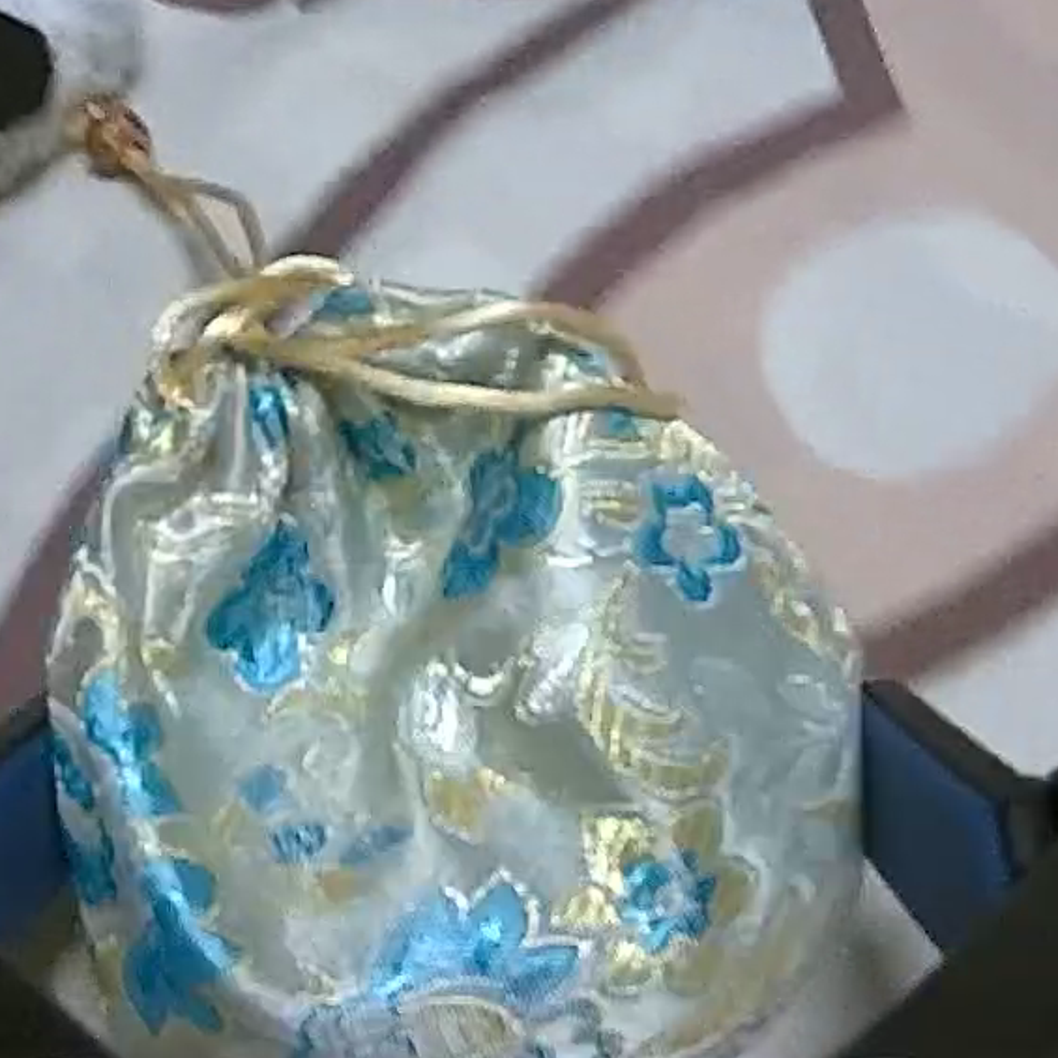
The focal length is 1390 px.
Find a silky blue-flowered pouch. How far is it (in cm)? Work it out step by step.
Location: (454, 701)
Edges: (49, 673), (858, 661)
Apparent size = √((858 − 49)² + (673 − 661)²) = 809 px
True size ≈ 7.2 cm
Distance = focal length × true size ÷ apparent size = 1390 × 7.2 ÷ 809 = 12.4 cm
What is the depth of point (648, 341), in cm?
21.6
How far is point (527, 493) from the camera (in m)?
0.13
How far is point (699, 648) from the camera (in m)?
0.12
